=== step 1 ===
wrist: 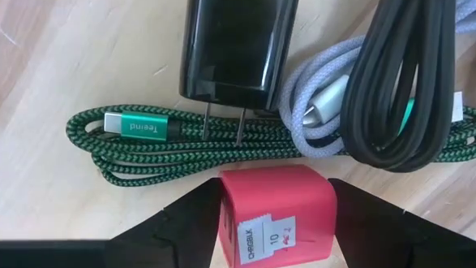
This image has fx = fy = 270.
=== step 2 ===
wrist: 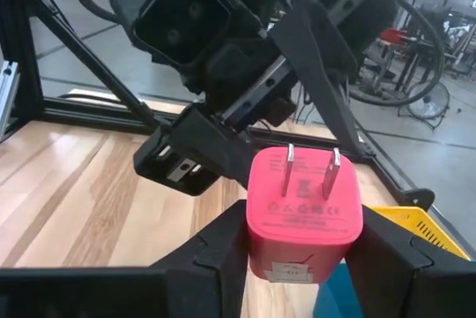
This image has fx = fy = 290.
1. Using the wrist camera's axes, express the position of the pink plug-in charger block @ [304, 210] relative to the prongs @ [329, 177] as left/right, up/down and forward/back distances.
Left 0.8 cm, then down 1.0 cm, then back 0.1 cm
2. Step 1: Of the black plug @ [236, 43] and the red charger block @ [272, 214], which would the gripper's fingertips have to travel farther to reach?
The black plug
